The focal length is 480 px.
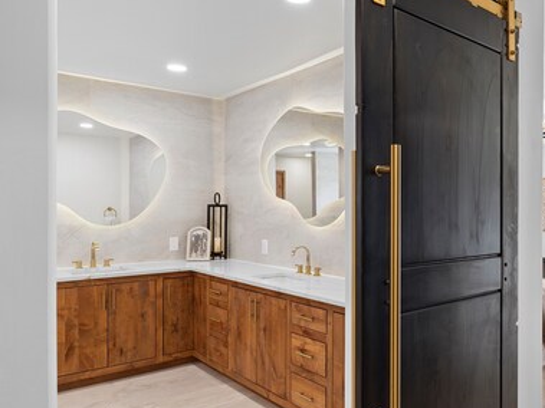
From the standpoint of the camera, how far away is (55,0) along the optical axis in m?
1.15

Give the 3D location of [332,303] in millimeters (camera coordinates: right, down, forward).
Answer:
(358, 585, 2771)

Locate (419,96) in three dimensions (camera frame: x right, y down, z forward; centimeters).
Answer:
(49, -36, 158)

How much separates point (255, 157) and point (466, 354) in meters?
3.19

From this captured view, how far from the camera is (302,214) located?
4.14 metres

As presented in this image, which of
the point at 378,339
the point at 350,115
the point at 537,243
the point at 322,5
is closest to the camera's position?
the point at 378,339

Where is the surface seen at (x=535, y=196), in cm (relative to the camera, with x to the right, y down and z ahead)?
(133, -4, 227)

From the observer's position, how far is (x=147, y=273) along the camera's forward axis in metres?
4.26

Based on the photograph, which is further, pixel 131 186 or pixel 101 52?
pixel 131 186

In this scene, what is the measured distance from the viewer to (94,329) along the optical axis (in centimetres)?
405

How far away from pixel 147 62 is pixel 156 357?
245 centimetres

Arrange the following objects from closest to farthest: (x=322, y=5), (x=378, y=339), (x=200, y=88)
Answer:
(x=378, y=339) < (x=322, y=5) < (x=200, y=88)

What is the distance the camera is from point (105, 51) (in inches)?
151

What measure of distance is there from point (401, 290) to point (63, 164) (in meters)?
3.74

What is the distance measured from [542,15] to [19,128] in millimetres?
2452

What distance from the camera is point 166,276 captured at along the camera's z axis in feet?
14.3

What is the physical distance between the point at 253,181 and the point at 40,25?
360 centimetres

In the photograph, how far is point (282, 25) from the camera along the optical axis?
317 cm

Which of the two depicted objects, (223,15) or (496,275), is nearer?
(496,275)

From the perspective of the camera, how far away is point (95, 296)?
4.07m

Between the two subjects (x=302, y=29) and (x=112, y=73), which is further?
(x=112, y=73)

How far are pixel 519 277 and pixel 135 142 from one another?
12.3ft

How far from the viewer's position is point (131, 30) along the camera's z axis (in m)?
3.39
